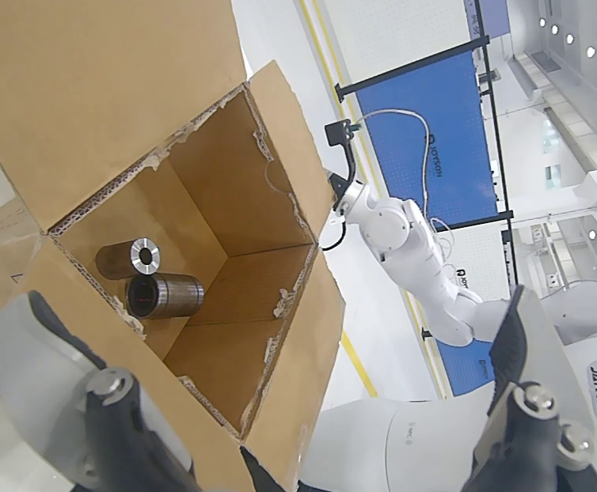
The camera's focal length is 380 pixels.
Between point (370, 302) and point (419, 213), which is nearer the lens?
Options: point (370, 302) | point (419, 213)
point (419, 213)
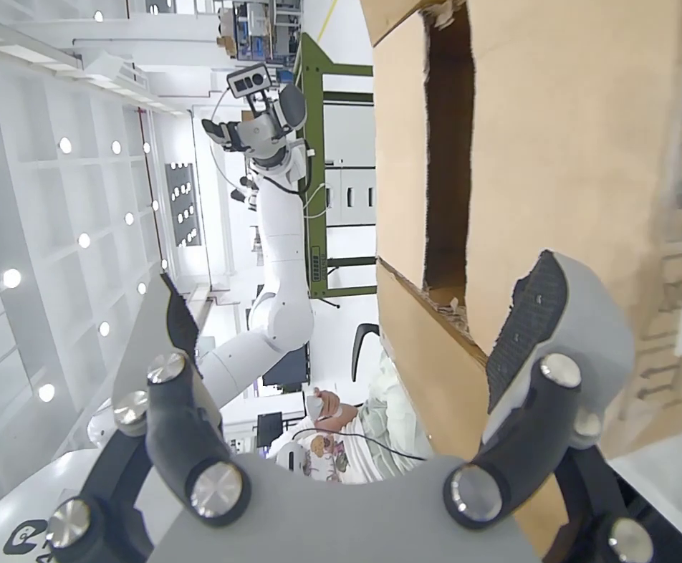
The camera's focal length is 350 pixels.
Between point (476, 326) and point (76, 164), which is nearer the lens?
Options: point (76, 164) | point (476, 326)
point (476, 326)
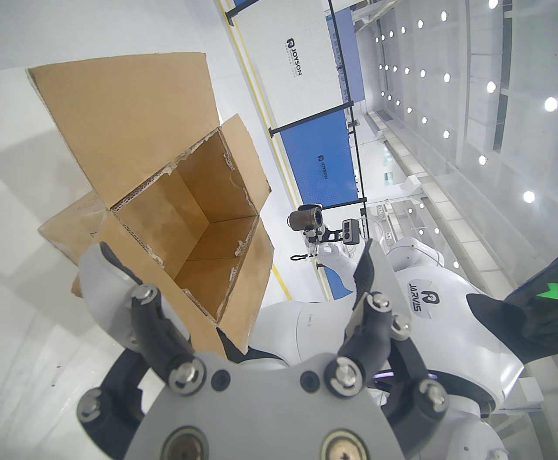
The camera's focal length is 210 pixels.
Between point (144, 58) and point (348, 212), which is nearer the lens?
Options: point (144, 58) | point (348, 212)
point (144, 58)
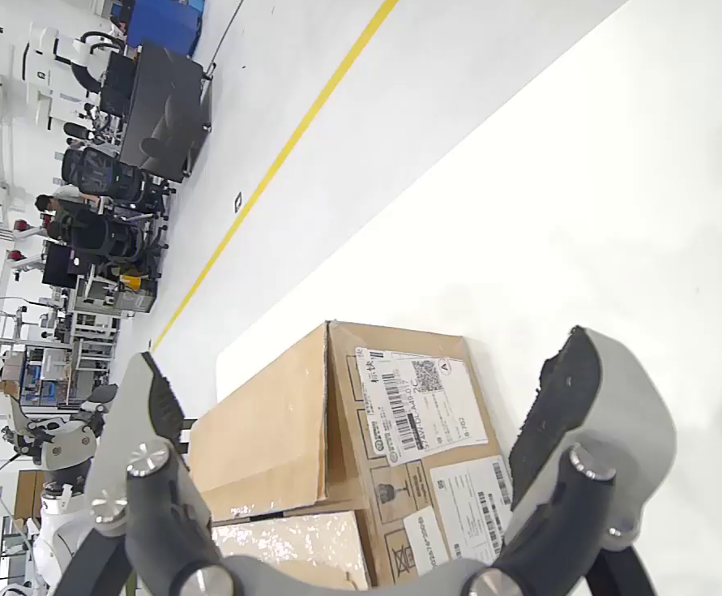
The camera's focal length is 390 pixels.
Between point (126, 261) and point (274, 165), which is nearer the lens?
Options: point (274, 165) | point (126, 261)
point (274, 165)
